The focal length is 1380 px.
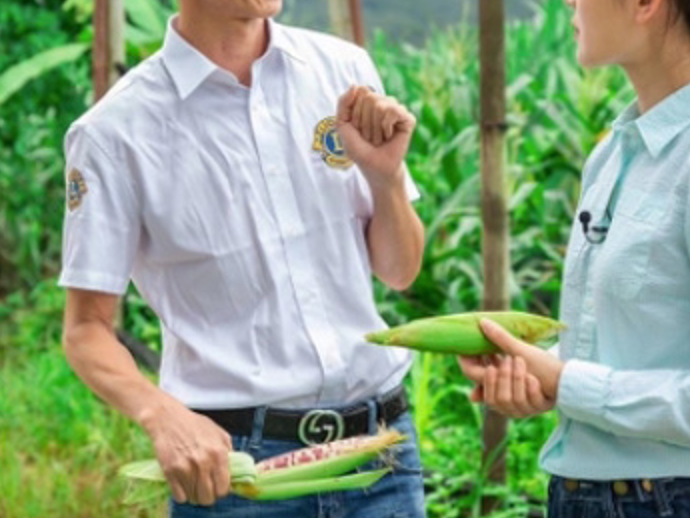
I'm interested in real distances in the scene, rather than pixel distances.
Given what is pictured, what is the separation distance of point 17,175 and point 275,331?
14.1 ft

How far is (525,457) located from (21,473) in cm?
180

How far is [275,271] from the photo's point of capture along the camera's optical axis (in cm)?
216

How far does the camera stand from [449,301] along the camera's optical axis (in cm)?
457

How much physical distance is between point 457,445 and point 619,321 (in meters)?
2.30

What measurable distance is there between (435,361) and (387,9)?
16.1 feet

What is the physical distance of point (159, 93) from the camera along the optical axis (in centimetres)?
220

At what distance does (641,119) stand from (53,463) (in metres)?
3.43

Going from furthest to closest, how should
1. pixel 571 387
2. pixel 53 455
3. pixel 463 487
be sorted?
1. pixel 53 455
2. pixel 463 487
3. pixel 571 387

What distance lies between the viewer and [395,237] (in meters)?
2.27

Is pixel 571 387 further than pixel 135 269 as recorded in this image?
No

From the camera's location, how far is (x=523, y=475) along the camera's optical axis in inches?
156

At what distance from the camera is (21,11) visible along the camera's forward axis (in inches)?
231

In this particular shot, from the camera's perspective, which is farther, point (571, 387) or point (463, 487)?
point (463, 487)

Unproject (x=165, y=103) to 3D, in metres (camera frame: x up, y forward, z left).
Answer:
(0.25, 2.19, 0.29)

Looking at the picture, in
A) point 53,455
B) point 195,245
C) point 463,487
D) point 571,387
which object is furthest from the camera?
point 53,455

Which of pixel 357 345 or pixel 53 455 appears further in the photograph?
pixel 53 455

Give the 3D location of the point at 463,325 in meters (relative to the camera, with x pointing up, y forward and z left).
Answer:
(-0.09, 1.93, -0.16)

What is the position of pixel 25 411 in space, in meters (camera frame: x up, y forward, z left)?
(-0.59, 5.33, 1.24)

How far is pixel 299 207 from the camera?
2.21 m

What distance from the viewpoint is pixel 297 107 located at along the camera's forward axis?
2.24 metres

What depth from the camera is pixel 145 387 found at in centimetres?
205

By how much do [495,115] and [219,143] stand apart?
4.58ft
